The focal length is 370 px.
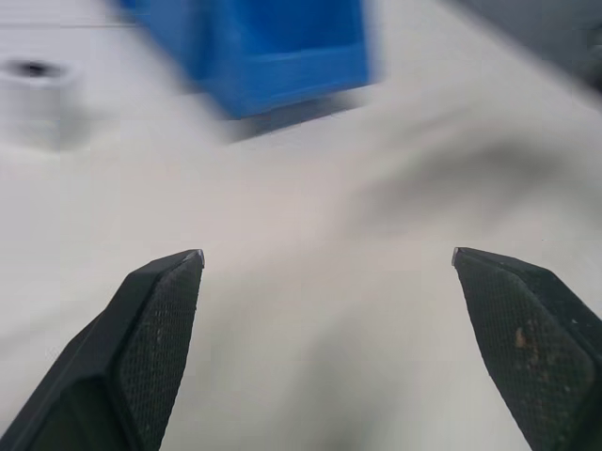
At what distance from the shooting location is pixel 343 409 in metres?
0.133

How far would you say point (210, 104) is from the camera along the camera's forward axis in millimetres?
229

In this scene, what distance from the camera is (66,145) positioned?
0.173 m

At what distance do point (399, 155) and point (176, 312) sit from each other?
218 mm

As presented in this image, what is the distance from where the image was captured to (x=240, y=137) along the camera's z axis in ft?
0.718

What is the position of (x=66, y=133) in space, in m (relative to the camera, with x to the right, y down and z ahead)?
(-0.111, -0.044, 0.174)

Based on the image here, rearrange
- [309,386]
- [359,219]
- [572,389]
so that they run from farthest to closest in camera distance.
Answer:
[359,219], [309,386], [572,389]

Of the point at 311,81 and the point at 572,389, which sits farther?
the point at 311,81

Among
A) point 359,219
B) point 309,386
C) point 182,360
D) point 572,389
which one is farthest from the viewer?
point 359,219

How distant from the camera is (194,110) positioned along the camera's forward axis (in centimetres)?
22.0

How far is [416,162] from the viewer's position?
0.265 m

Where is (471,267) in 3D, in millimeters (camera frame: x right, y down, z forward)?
(44, 10, 94)

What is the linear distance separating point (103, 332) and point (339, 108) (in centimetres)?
24.9

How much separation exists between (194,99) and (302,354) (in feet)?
0.550

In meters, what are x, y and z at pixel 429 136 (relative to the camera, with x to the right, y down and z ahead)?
(0.103, -0.072, 0.297)

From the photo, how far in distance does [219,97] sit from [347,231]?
0.357ft

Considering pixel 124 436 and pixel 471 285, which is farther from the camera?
pixel 471 285

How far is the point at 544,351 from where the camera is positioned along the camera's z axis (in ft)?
0.218

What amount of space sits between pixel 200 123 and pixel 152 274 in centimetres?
15.8

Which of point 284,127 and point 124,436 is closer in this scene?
point 124,436

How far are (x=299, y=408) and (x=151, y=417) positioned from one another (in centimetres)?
6.9

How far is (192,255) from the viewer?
9.5 centimetres

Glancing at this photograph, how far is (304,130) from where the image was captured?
0.245 meters
